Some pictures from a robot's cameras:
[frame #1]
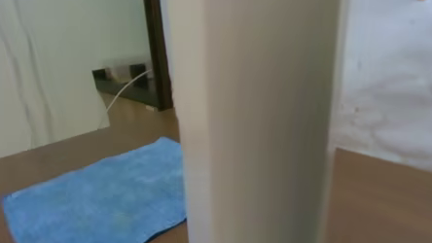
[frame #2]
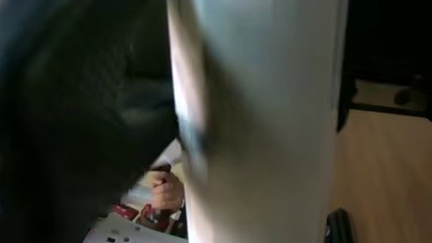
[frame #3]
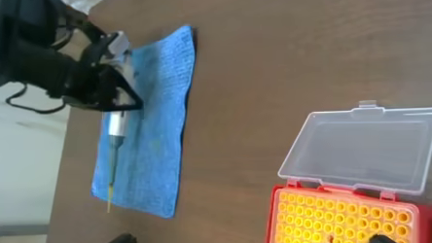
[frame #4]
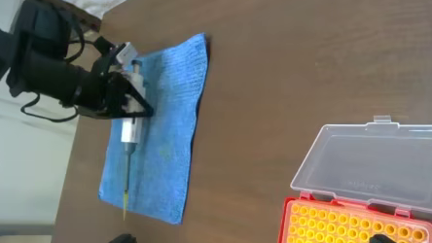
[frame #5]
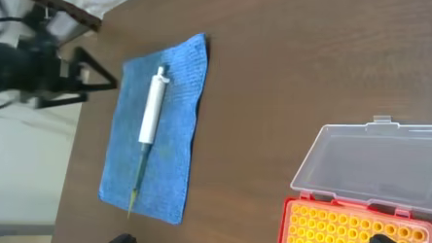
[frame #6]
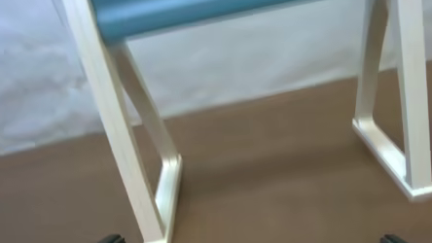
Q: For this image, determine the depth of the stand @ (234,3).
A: 11.2 in
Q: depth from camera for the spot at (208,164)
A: 18.2 in
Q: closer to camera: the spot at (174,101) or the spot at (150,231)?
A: the spot at (150,231)
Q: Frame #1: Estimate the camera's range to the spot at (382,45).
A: 18.4 in
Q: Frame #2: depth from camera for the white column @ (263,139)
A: 2.1 in
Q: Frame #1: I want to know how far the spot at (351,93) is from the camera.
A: 20.7 in
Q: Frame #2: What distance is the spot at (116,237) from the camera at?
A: 13.2 in
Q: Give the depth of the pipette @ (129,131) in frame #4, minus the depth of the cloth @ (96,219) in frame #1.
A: 5.7 in
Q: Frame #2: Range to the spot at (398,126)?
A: 21.7 in
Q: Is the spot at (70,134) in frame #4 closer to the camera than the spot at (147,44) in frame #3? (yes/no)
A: no
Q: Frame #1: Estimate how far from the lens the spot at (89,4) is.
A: 60.9 in
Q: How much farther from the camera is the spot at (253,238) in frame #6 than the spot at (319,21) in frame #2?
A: 10.8 in
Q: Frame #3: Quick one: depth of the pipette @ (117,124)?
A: 23.1 in
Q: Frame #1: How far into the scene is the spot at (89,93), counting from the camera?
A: 63.5 in
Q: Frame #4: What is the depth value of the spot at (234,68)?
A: 18.4 in
